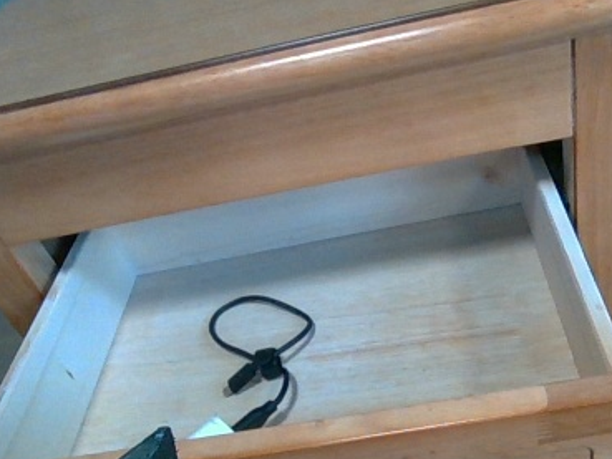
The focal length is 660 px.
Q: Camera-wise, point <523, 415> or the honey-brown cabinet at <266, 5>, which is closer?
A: Should be point <523, 415>.
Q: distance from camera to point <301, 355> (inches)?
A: 18.1 in.
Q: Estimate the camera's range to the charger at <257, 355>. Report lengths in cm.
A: Roughly 45.1 cm from the viewpoint.
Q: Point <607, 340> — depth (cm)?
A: The depth is 30.9 cm.
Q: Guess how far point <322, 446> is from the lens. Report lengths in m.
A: It's about 0.267 m away.
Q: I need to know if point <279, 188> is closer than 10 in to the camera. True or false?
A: False.
